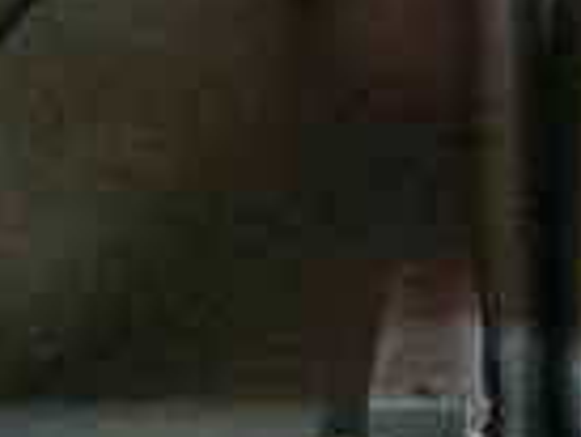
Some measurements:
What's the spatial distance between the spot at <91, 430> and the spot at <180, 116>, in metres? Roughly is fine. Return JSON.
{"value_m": 0.07}
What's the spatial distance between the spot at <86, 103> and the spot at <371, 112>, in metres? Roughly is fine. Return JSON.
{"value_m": 0.05}
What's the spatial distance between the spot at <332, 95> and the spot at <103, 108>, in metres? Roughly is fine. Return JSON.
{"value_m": 0.04}
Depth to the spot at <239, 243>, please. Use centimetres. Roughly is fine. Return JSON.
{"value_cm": 14}
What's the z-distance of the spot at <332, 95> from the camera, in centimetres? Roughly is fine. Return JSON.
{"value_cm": 17}
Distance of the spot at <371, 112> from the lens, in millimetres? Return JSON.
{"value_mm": 164}
